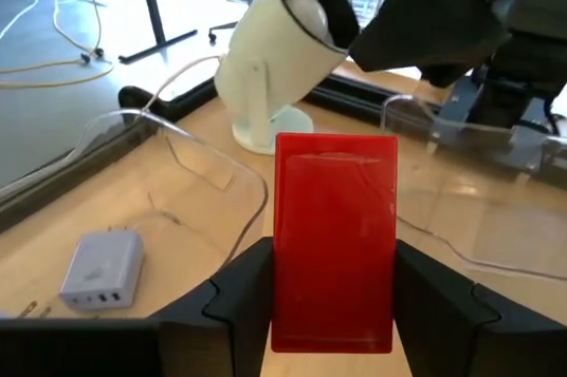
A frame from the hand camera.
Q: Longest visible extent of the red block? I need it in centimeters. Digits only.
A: 6.1
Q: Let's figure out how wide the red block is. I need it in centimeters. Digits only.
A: 3.4
